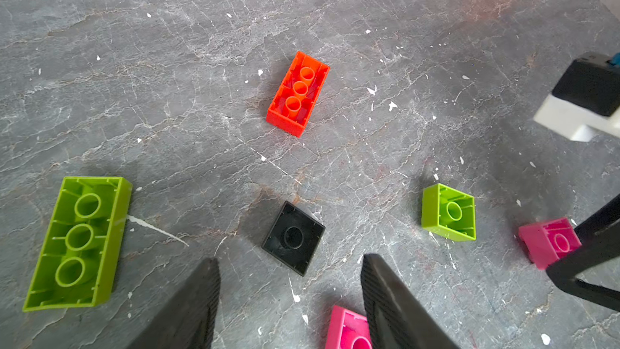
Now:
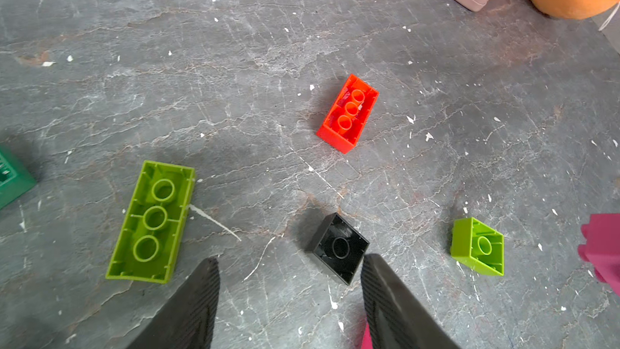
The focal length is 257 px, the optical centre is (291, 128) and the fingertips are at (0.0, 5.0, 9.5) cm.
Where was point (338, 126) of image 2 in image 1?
[286, 109]
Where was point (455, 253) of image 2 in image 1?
[425, 223]
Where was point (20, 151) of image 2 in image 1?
out of view
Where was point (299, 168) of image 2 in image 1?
[251, 160]
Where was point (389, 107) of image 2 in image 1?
[347, 81]
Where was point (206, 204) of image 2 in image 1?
[147, 213]
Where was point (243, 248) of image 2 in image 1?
[192, 254]
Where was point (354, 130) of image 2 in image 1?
[305, 110]
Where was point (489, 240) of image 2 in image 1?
[459, 205]
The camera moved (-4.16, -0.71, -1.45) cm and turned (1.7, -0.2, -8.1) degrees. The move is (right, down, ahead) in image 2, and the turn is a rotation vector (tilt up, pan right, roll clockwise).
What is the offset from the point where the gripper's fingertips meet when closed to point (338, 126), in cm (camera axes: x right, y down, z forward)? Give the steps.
Same point in image 1: (286, 109)
Lens distortion: small
With the camera's turn undone = (286, 109) rotated by (-1.7, 0.2, 8.1) degrees = (289, 116)
Parallax in x = 289 − 338 = -49 px
Pixels from centre = 289 − 291 = -2 px
Depth = (focal length × move right − pixels from centre × move ahead) ÷ parallax = (257 × (-4.16) − (-2) × (-1.45)) ÷ (-49) = (-1069.12 − 2.9) ÷ (-49) = -1072.02 ÷ (-49) = 21.9 cm
Right of the camera = (x − centre x) × depth ÷ focal length = (338 − 291) × 21.9 ÷ 257 = 4.0 cm
Down from the camera = (y − centre y) × depth ÷ focal length = (126 − 128) × 21.9 ÷ 257 = -0.2 cm
From the fingertips = (right, down, depth) − fingertips = (4.0, -0.2, 21.9) − (0.0, 5.0, 9.5) = (4.0, -5.2, 12.4) cm
Would closing now pinch that exact spot? no
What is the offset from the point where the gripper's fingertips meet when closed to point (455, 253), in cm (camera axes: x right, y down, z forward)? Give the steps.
Same point in image 1: (425, 223)
Lens distortion: small
With the camera's turn undone = (425, 223) rotated by (-1.7, 0.2, 8.1) degrees = (412, 250)
Parallax in x = 412 − 455 = -43 px
Pixels from centre = 412 − 291 = 121 px
Depth = (focal length × move right − pixels from centre × move ahead) ÷ parallax = (257 × (-4.16) − 121 × (-1.45)) ÷ (-43) = (-1069.12 − (-175.45)) ÷ (-43) = -893.67 ÷ (-43) = 20.8 cm
Right of the camera ≈ 13.3 cm
Down from the camera ≈ 9.5 cm
From the fingertips = (right, down, depth) − fingertips = (13.3, 9.5, 20.8) − (0.0, 5.0, 9.5) = (13.3, 4.5, 11.3) cm
Would closing now pinch that exact spot? no
